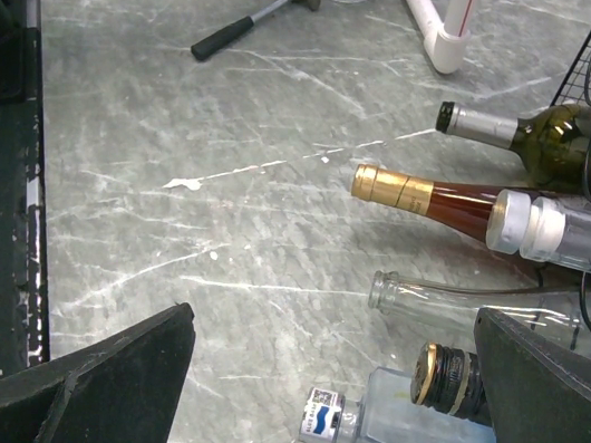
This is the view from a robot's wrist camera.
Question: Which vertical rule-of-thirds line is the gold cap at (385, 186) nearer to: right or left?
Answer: Right.

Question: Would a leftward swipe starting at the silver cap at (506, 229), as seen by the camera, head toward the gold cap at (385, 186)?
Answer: Yes.

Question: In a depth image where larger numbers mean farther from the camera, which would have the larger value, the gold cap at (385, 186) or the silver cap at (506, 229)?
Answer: The gold cap.

